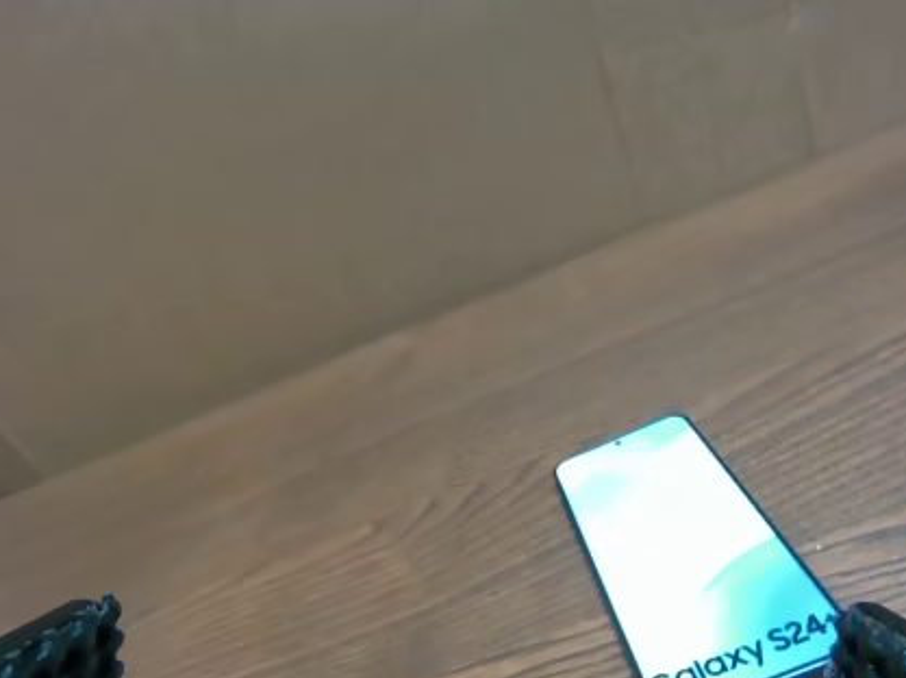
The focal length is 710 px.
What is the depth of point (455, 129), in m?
0.56
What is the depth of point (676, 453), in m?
0.34
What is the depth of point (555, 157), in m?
0.58
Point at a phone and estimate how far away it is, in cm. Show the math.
Position in the image: (724, 611)
Edge pixels: (609, 603), (775, 534)
Size in the image = √((775 - 609)² + (603 - 534)²) = 180 px
Real size ≈ 7.2 cm
Distance = focal length · real size / size in the image = 710 · 7.2 / 180 = 28.4 cm
